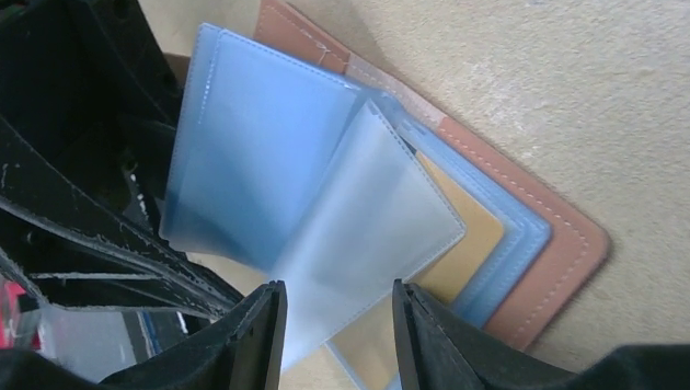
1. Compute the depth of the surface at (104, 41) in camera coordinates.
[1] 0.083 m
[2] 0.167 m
[2]
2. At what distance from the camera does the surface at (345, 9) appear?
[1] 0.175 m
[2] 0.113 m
[1]
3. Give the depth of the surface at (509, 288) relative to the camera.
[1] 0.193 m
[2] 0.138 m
[2]
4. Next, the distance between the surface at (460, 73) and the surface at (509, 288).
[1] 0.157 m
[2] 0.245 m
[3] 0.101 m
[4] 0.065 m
[4]
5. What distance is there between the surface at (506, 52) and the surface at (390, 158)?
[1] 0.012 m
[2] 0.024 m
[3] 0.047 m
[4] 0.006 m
[3]
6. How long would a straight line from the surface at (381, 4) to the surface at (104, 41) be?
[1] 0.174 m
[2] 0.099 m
[2]
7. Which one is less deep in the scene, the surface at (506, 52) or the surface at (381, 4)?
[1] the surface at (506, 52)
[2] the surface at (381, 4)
[1]
